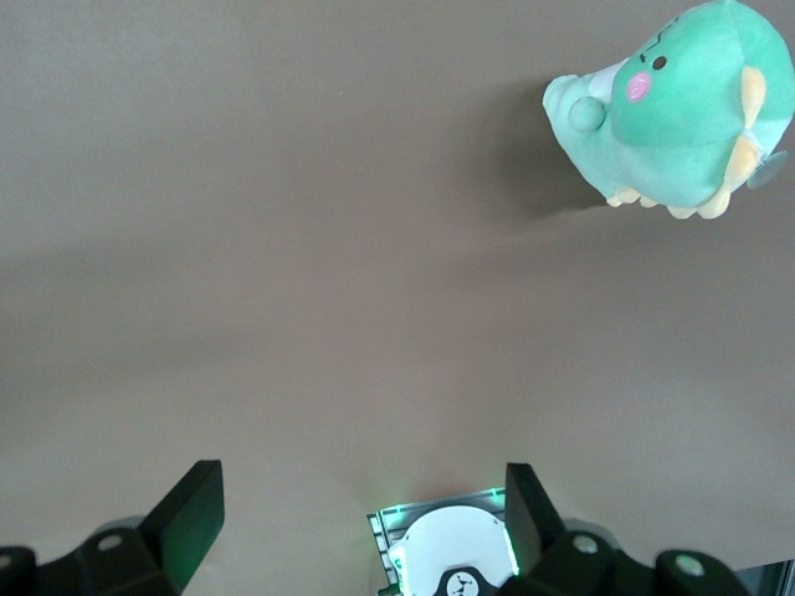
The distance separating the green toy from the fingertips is 0.286 m.
